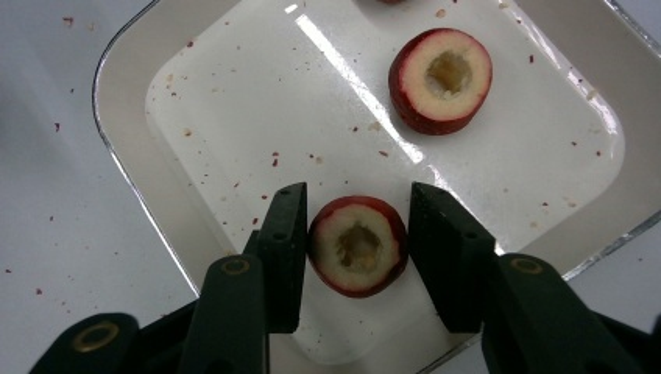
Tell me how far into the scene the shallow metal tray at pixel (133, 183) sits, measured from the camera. It's 11.6 centimeters away.
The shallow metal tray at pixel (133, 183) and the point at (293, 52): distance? roughly 7.3 centimeters
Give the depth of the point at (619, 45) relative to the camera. The depth is 9.7 centimeters.
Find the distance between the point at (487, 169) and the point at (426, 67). ~4.0 centimeters
